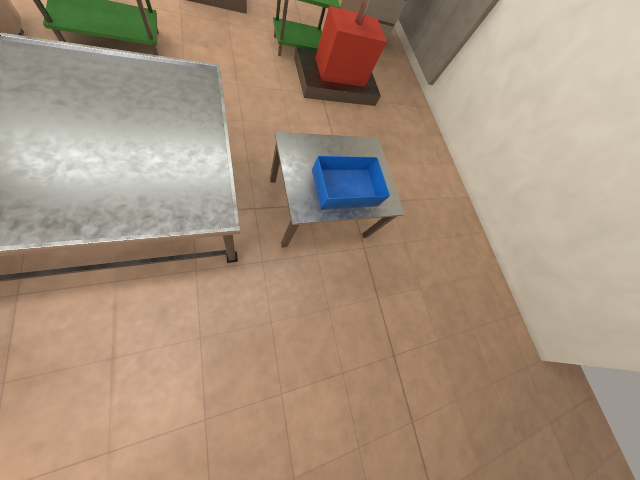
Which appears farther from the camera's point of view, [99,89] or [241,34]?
[241,34]

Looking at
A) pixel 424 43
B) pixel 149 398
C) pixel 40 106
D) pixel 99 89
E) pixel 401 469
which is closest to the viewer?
pixel 40 106

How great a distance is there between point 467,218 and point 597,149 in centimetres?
141.1

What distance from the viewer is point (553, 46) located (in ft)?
8.427

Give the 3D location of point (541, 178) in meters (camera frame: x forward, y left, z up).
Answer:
(2.788, -2.679, 0.744)

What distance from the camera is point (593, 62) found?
2.310 meters

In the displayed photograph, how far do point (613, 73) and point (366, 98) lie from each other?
2546mm

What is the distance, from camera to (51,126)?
1.366 m

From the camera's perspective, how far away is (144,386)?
5.788 feet

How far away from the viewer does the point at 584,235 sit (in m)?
2.497

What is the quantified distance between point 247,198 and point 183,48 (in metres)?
2.258

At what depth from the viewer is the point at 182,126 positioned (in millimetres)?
1618

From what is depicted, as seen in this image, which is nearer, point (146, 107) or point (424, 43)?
point (146, 107)

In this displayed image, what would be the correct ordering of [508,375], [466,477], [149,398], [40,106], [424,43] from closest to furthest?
[40,106]
[149,398]
[466,477]
[508,375]
[424,43]

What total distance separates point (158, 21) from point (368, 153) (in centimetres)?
330.2

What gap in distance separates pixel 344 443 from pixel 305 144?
2.694 m

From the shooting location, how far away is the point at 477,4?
124.25 inches

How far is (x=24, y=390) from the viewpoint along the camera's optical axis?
157.6cm

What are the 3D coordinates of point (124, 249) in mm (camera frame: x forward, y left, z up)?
(2026, 1718, -83)

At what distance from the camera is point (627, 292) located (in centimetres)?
226.1

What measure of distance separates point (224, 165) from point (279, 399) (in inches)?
77.36

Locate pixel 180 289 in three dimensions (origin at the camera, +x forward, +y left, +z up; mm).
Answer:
(2050, 1240, -440)

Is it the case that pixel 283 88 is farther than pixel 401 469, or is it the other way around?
pixel 283 88
